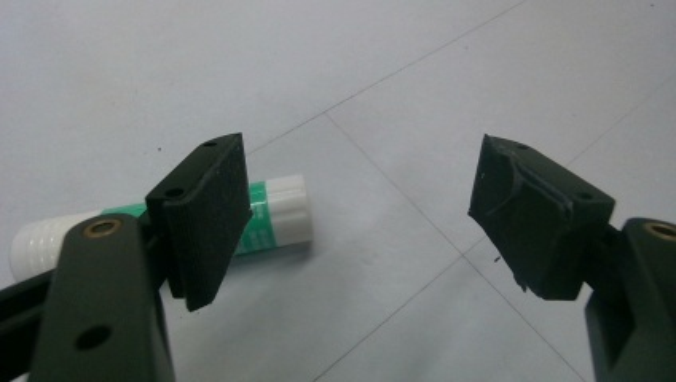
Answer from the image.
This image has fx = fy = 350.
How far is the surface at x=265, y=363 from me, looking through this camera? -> approximately 11.5 centimetres
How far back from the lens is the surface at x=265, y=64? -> approximately 18.8 centimetres
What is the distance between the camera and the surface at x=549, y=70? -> approximately 18.7 centimetres
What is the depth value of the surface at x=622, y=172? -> approximately 15.5 centimetres
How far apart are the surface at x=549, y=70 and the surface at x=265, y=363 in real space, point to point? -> approximately 20.0 centimetres
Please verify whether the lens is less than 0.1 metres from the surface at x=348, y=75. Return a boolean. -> false
